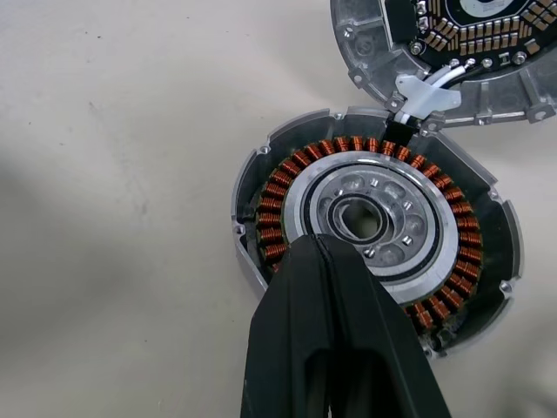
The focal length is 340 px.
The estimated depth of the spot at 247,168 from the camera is 120 mm.
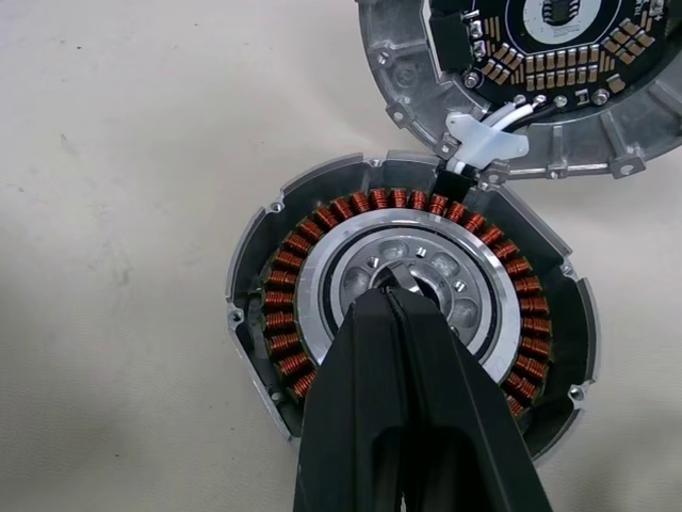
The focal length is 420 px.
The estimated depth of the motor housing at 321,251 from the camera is 117 mm.
